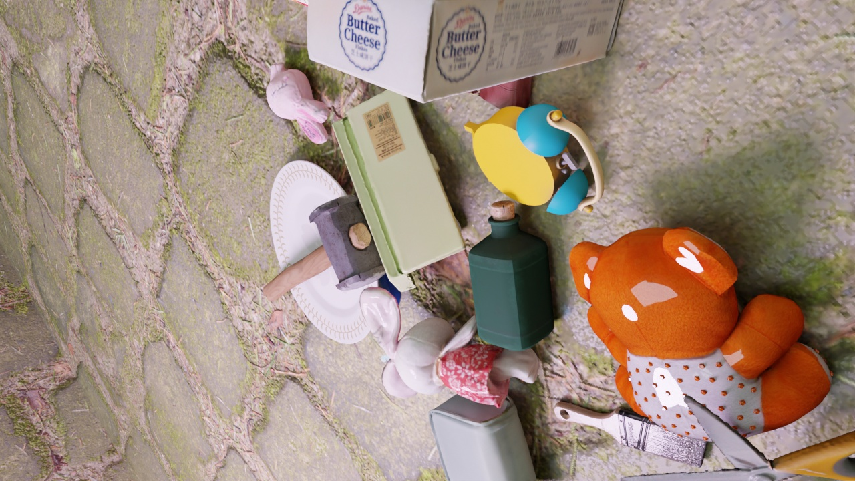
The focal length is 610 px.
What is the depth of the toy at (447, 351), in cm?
64.2
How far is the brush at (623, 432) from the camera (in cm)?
56.5
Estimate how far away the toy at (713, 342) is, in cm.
45.7
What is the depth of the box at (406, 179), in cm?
62.2
